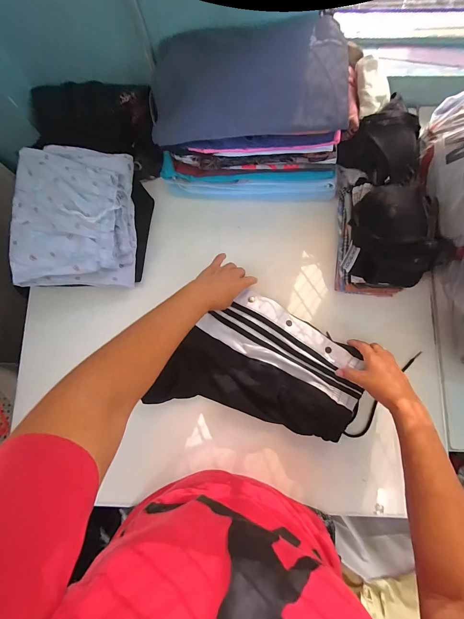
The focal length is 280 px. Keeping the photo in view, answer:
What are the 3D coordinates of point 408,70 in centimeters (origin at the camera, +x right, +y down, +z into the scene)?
(33.9, -45.8, 53.1)

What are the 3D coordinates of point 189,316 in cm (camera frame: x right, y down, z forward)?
(-5.6, 1.0, 35.9)

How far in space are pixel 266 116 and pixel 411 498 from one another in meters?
0.558

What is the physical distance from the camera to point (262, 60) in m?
0.419

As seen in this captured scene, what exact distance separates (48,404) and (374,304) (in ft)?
1.715

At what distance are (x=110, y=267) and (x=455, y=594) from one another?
0.578 metres

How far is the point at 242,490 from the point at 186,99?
586mm

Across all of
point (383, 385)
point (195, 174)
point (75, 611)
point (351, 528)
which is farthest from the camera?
point (351, 528)

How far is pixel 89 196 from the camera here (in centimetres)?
47.3

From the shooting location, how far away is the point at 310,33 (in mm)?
418

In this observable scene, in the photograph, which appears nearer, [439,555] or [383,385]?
[439,555]

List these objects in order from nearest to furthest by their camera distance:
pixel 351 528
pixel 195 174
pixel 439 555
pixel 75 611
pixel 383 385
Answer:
1. pixel 75 611
2. pixel 439 555
3. pixel 383 385
4. pixel 195 174
5. pixel 351 528

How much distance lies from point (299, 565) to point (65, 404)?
0.778 feet

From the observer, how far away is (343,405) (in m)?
0.451

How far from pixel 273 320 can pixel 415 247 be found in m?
0.245

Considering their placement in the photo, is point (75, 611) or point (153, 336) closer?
point (75, 611)

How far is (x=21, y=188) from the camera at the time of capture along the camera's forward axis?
1.581 feet

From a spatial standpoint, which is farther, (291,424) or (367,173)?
(367,173)

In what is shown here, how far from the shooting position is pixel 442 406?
0.493 meters

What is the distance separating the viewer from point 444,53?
1.932 feet

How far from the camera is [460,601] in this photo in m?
0.244

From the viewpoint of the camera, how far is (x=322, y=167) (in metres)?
0.504

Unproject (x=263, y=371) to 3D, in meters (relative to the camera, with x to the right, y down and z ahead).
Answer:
(0.055, 0.107, 0.480)
